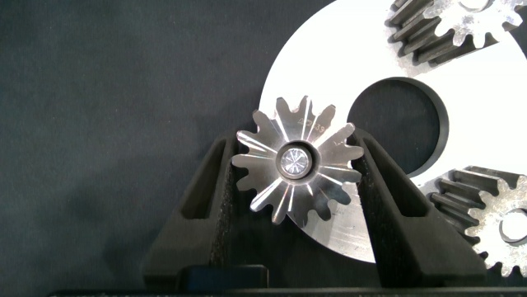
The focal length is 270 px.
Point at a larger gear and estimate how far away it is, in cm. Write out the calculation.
Location: (302, 174)
Edge pixels: (289, 216), (307, 99)
Size in pixels = √((307 − 289)² + (216 − 99)²) = 118 px
Real size ≈ 4.4 cm
Depth = focal length × real size / size in pixels = 270 × 4.4 / 118 = 10.1 cm
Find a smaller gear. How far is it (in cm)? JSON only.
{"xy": [482, 205], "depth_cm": 11.0}
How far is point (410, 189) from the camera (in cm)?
8.6
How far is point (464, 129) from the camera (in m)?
0.129
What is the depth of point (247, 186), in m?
0.100
